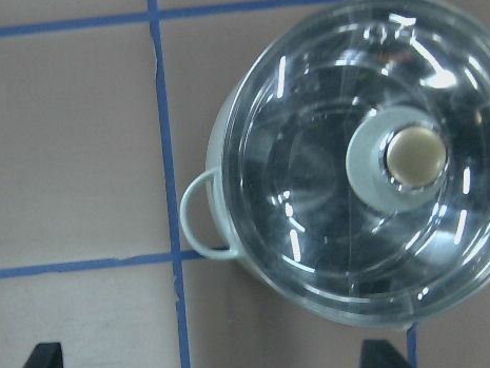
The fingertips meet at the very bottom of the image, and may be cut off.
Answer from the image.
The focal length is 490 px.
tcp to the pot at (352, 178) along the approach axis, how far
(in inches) Approx. 8 in.
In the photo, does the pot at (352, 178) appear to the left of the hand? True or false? False
